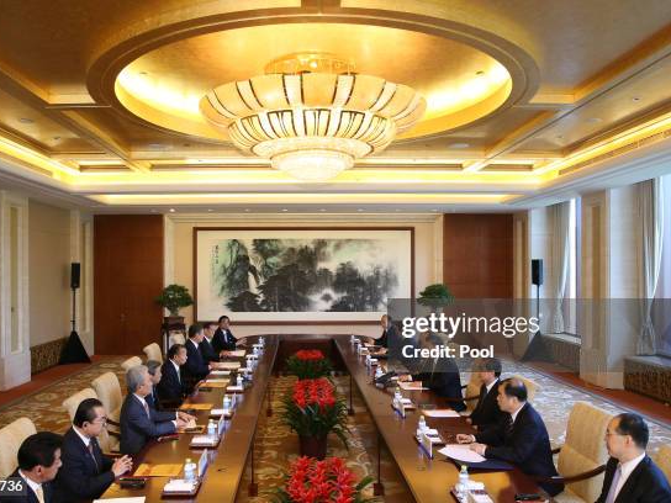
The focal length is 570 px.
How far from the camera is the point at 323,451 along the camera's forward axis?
568cm

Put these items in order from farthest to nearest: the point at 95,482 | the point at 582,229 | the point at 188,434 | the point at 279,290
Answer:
1. the point at 279,290
2. the point at 582,229
3. the point at 188,434
4. the point at 95,482

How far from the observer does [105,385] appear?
509 centimetres

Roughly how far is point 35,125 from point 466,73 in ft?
15.4

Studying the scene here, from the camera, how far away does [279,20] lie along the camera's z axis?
11.6 feet

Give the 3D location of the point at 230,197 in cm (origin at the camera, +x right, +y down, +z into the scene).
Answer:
(-201, -102, 1080)

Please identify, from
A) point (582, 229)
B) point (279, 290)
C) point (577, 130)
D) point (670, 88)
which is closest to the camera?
point (670, 88)

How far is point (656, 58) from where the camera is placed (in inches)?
167

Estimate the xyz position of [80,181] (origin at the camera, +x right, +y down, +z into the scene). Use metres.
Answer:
(-4.18, -1.14, 9.26)

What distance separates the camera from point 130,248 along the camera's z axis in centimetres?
1269

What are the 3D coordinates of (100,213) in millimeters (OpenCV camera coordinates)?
(-5213, -835, 12529)

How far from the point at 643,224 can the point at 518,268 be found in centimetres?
407

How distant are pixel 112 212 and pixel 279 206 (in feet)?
12.6

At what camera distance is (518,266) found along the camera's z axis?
1284 centimetres

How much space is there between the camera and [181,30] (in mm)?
3634

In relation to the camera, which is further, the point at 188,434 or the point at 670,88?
the point at 670,88

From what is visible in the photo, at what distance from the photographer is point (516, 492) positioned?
3241mm

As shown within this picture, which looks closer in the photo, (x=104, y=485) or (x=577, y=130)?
(x=104, y=485)

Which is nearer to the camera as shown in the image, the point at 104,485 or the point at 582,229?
the point at 104,485

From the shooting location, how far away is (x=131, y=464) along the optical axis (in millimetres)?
3510

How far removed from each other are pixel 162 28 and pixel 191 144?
387cm

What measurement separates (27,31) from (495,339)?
11663mm

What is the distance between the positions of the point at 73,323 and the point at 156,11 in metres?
9.49
